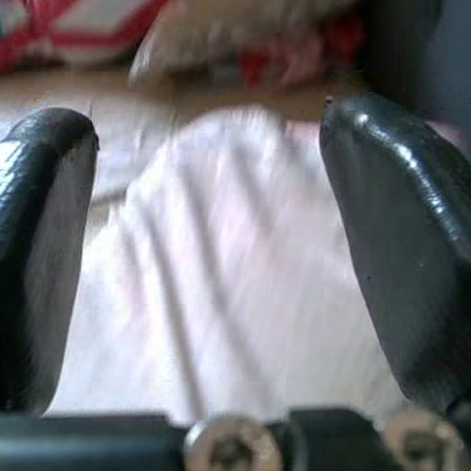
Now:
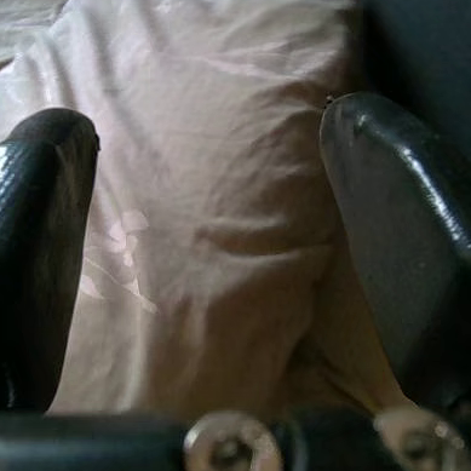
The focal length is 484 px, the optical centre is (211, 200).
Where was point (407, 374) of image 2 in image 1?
on the gripper
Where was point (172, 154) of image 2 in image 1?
hidden
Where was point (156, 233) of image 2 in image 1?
out of view
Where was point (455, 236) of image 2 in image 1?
on the gripper
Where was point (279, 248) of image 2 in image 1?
out of view
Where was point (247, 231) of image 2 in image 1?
out of view
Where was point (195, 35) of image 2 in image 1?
[303, 217]
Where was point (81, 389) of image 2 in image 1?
out of view
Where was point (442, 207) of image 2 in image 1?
on the gripper
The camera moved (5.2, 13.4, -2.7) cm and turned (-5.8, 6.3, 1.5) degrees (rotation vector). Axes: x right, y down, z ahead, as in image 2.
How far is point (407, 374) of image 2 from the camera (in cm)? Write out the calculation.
In image 1: it moves with the camera, so can't triangulate
Estimated depth ≈ 6.9 cm
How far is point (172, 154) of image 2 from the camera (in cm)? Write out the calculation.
In image 1: hidden, so can't triangulate
Estimated depth ≈ 33.7 cm
